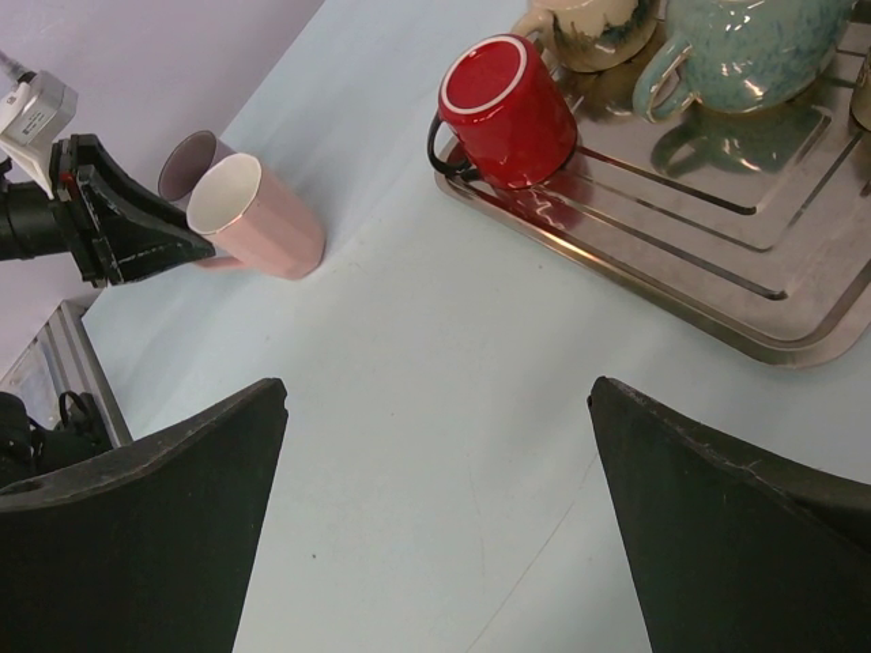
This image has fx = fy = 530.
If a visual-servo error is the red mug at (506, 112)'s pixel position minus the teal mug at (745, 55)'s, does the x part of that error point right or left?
Left.
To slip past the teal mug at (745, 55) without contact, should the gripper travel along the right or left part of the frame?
Left.
